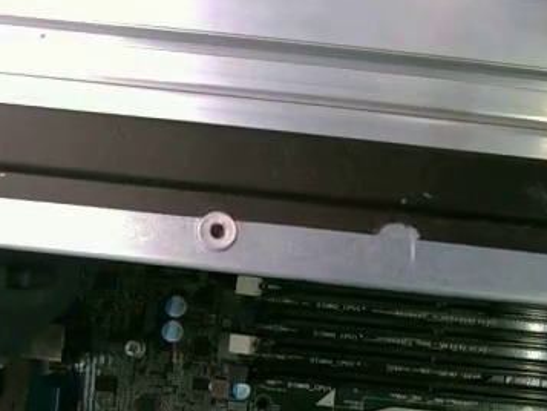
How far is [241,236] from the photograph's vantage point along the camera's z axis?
0.078 meters

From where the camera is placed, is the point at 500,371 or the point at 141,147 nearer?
the point at 141,147

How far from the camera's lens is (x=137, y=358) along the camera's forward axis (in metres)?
0.224

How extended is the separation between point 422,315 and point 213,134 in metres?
0.162

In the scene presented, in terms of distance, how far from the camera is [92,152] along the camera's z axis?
79mm

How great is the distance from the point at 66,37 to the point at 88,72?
17 millimetres

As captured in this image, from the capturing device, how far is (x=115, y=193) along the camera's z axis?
0.079 m

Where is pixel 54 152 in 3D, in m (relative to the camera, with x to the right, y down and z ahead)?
(-0.028, -0.007, 0.079)

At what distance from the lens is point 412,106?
259 mm

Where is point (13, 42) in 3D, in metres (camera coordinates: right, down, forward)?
(-0.109, -0.068, 0.265)

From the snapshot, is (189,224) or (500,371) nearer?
(189,224)

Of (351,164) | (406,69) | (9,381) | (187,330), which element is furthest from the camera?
(406,69)

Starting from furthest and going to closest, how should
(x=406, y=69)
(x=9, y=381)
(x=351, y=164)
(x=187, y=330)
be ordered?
(x=406, y=69) > (x=187, y=330) > (x=9, y=381) > (x=351, y=164)

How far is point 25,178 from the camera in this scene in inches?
3.15

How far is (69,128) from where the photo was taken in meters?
0.079

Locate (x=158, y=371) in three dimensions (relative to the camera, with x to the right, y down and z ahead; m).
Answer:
(-0.042, 0.062, 0.223)

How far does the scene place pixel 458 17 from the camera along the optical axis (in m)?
0.257

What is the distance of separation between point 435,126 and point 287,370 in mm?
120

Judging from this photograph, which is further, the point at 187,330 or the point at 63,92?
the point at 63,92

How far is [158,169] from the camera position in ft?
0.257

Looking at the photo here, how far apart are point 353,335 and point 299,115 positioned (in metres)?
0.096

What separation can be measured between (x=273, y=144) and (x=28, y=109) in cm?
3.2
